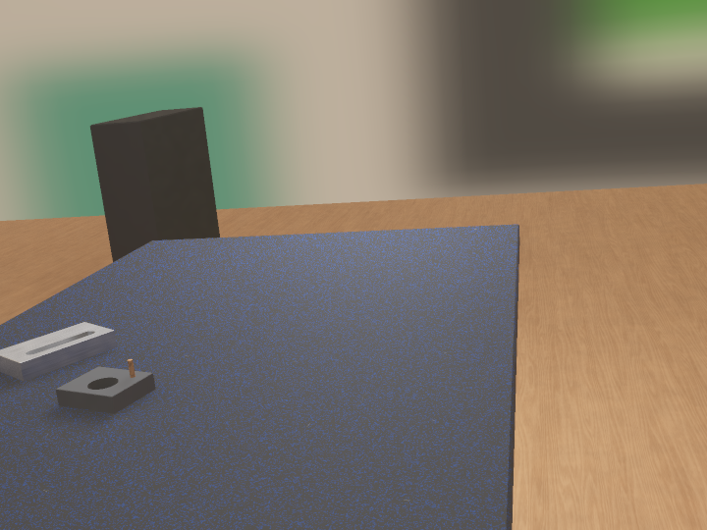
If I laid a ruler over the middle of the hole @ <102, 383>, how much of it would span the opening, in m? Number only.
0.029

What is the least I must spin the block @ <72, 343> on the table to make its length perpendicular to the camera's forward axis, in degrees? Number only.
49

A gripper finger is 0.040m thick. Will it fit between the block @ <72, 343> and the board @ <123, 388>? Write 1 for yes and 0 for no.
1

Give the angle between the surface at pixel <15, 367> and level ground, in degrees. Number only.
89

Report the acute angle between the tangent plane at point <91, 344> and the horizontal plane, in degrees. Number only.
89

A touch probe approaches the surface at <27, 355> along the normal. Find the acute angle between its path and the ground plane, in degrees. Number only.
83

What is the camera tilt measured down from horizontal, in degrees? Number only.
15

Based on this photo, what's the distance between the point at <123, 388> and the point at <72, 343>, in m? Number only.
0.163

